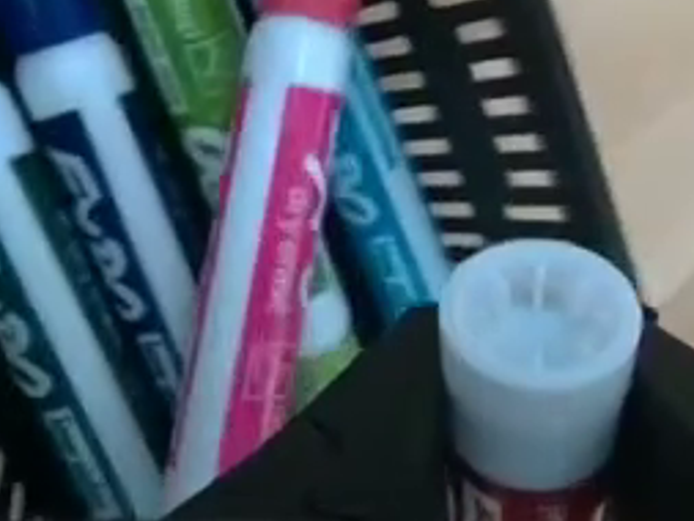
Which of point (69,64) and the red-labelled marker at (528,412) is at the greater distance from the camera?

Point (69,64)

Which of point (656,135) and point (240,58) is at the greater distance from the camera?

Point (656,135)

How far back from the lens is point (294,45) in cm?

13.7 centimeters

How far is the red-labelled marker at (528,412) from point (204,451) in cm?

7.9 centimeters

Could you estimate how far point (152,108) is from the camera in cm?

15.0 centimeters

distance from camera to point (179,100) in cm?

14.5 centimeters

From point (152,108), how far is point (656,135) in cm?

13.9 centimeters

